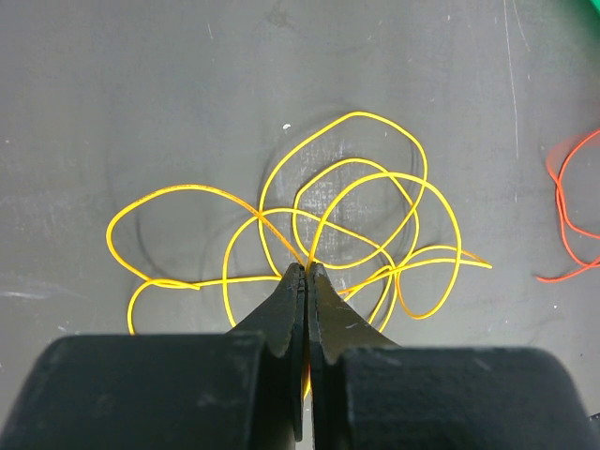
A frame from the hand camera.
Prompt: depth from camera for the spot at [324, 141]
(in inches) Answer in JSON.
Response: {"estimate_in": 8.3}

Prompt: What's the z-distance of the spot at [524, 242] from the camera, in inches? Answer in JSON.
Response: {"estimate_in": 11.1}

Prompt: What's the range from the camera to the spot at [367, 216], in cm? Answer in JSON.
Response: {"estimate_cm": 23.0}

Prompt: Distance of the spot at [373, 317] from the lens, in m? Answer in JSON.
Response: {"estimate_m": 0.248}

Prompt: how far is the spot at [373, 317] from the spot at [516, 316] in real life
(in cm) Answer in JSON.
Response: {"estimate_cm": 13.6}

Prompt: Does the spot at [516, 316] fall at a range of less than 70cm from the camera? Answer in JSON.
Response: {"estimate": true}

